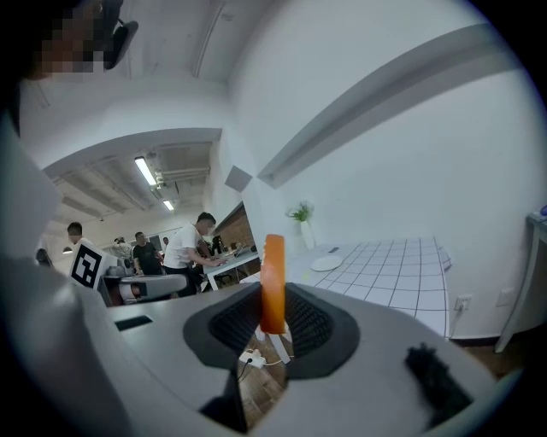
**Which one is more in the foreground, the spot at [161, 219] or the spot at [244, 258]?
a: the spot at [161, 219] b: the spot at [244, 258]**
b

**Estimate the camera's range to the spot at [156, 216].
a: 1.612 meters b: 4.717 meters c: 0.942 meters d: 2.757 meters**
b

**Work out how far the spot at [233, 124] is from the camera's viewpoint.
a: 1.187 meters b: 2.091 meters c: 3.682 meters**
a

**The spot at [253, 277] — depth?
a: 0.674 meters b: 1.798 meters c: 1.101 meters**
a

